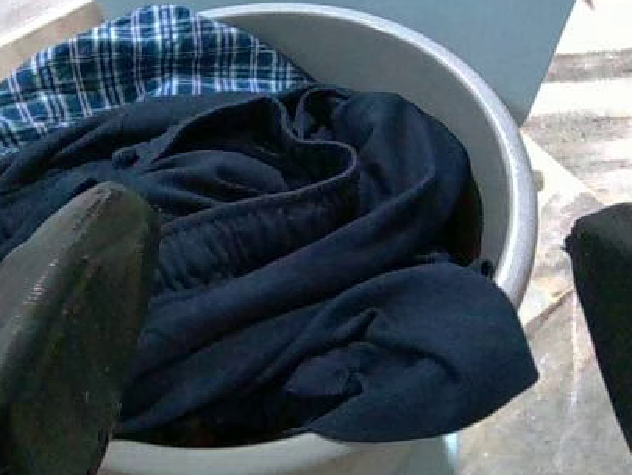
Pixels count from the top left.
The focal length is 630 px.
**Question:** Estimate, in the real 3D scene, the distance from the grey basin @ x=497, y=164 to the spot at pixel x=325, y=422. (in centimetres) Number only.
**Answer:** 18.3

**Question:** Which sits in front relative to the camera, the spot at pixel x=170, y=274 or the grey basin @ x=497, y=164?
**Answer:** spot at pixel x=170, y=274

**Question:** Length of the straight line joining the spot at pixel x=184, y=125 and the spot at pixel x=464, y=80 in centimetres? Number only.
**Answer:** 17.9

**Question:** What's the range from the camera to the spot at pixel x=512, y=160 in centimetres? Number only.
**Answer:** 35.5

